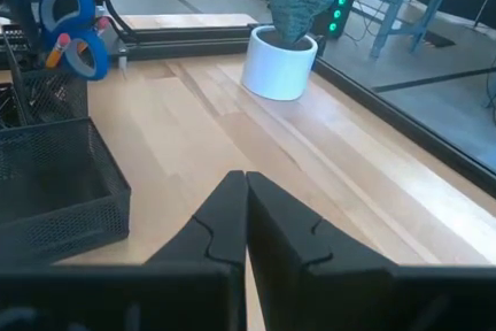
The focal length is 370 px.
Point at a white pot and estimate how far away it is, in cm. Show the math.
Location: (277, 70)
Opposite edges: (247, 55), (309, 73)
Size in pixels = sqrt((309 - 247)^2 + (73 - 55)^2) = 65 px
Physical size ≈ 9.0 cm
Distance from the camera = focal length * physical size / size in pixels = 370 * 9.0 / 65 = 51.2 cm
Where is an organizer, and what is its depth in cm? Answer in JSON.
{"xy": [45, 181], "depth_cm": 33.0}
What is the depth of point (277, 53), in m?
0.494
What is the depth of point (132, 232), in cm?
30.3
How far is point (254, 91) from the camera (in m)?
0.536
